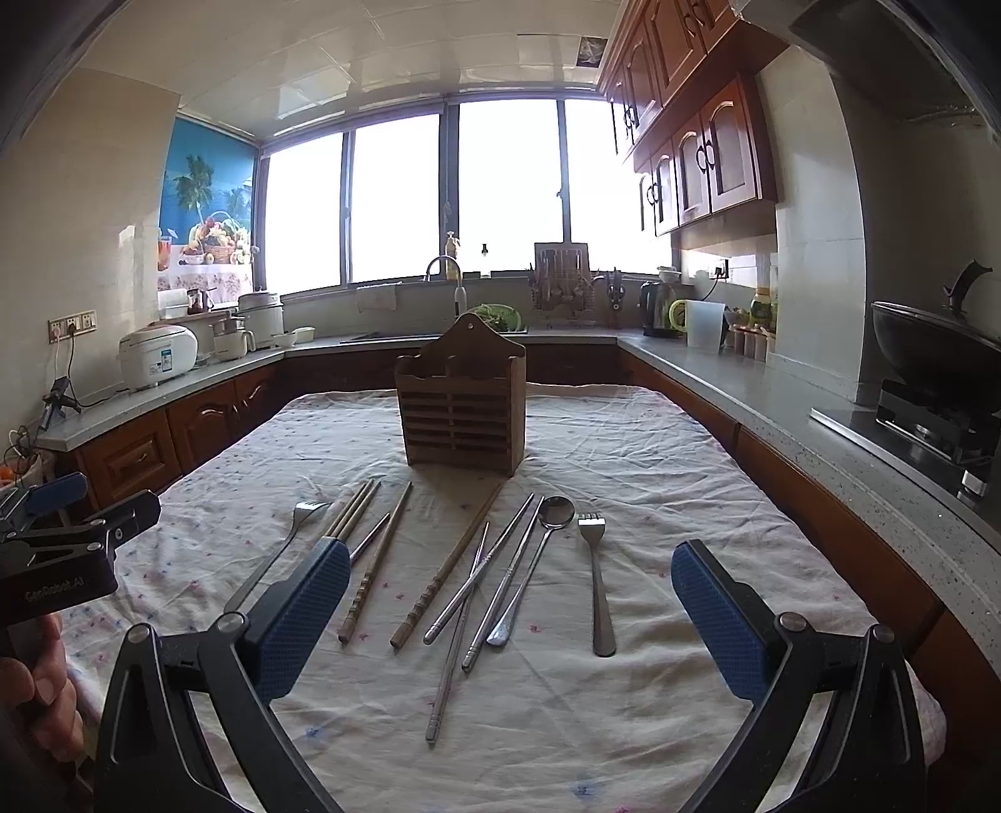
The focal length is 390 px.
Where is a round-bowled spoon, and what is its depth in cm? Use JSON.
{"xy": [557, 512], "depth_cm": 35.5}
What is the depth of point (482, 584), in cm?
27.7
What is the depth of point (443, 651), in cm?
21.4
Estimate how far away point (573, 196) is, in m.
1.894
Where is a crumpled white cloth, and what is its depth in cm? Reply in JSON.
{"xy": [657, 451], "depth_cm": 49.6}
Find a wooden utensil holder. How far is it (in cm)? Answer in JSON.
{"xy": [462, 408], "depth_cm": 44.4}
